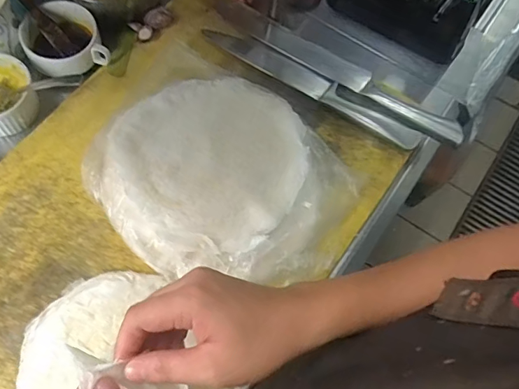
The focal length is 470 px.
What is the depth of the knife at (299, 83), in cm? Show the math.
Opposite edges: (207, 29), (418, 143)
Physical size across the view ~ 31.6 cm
Size in the image = sqrt((418 - 207)**2 + (143 - 29)**2) = 240 px
Distance from the camera = focal length * physical size / size in the image = 470 * 31.6 / 240 = 61.9 cm
